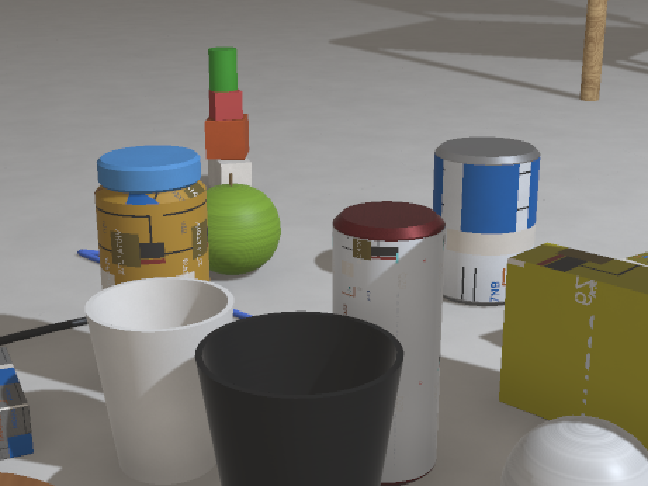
So which is further, the cube at 227,139 or the can at 484,212? Answer: cube
Along the viewing direction, how far away is the spot at pixel 616,427? I need it in meters. Answer: 0.417
Depth of the spot at pixel 640,410 from the viewer? I need it in meters. Answer: 0.513
What depth would a depth sensor at the camera report for the spot at pixel 634,354? I need it in meters. Answer: 0.507
Determine whether the spot at pixel 27,357 or the spot at pixel 568,406 is closer to the camera. Answer: spot at pixel 568,406
depth from camera for the spot at pixel 519,235
I need it in meters. Answer: 0.702
what is distance of the spot at pixel 47,340 to the camera
I need it in meters. Answer: 0.656
